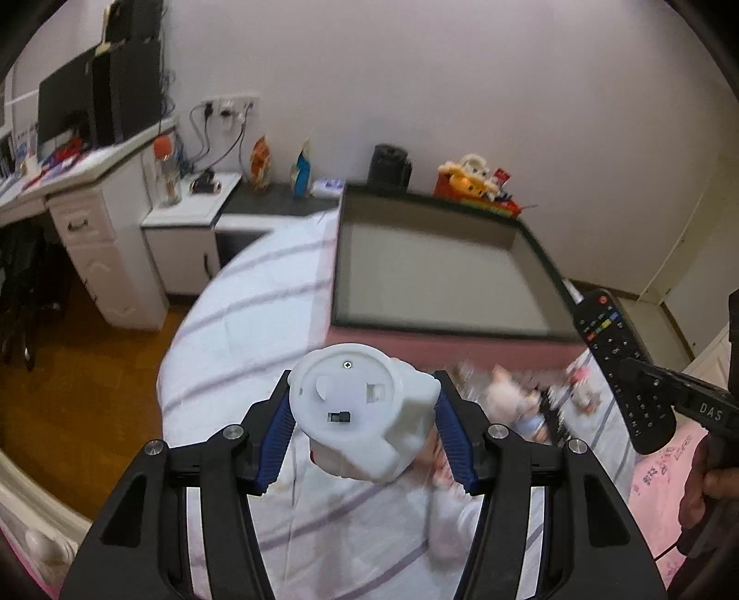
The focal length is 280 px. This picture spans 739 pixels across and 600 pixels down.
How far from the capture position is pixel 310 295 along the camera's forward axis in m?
0.283

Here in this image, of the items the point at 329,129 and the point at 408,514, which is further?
the point at 329,129

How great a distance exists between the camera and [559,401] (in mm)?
240

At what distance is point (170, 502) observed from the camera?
48 millimetres

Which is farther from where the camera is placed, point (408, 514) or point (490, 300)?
point (490, 300)

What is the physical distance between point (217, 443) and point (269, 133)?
3.866 feet

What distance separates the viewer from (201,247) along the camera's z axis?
2.866ft

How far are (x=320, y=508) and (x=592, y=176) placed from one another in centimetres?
182.5

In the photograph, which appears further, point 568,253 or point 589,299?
point 568,253

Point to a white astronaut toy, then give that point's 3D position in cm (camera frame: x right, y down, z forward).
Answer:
(365, 416), at (0.1, 3.5, 8.3)

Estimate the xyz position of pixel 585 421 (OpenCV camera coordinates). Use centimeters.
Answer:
(24.7, 13.1, 22.3)

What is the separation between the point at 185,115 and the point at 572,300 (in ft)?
4.416

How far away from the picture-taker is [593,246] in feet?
4.794

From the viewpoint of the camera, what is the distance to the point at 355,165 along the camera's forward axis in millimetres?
1089

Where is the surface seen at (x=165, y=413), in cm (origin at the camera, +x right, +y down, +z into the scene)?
(-15.9, 8.9, 17.7)

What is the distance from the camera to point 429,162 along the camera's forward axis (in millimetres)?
1091

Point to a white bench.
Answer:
(79, 171)

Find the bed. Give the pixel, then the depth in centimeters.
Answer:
(259, 296), 26.9 centimeters

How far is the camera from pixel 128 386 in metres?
0.787

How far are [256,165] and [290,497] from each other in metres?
1.080
